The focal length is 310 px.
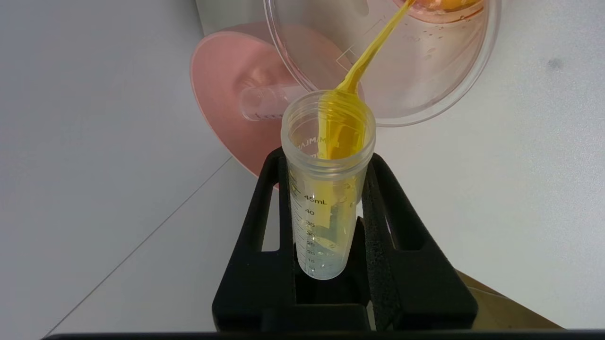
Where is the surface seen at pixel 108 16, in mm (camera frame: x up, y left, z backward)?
(117, 147, -232)

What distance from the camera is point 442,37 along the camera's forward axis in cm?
18.8

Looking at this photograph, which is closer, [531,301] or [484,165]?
[484,165]

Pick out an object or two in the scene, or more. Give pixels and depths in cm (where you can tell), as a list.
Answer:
- yellow stream [373,49]
- pink bowl [221,85]: 26.6 cm
- empty clear tube [264,101]
- beaker [425,71]

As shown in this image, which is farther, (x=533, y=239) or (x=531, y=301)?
(x=531, y=301)

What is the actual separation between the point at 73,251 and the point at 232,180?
22.4 centimetres

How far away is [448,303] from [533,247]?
0.267 m

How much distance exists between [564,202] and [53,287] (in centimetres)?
44.6

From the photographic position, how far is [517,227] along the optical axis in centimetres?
25.6

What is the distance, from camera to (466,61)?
18.8cm

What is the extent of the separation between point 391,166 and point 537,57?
0.147 m

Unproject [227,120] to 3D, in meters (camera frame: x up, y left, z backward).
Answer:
(0.044, 0.068, -0.285)

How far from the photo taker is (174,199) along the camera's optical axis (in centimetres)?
38.7

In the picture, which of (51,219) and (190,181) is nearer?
(51,219)

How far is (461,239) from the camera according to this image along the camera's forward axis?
30.9cm

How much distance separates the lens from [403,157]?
0.277 m

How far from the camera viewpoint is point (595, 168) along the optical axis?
0.623ft

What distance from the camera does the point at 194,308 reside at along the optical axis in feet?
1.720
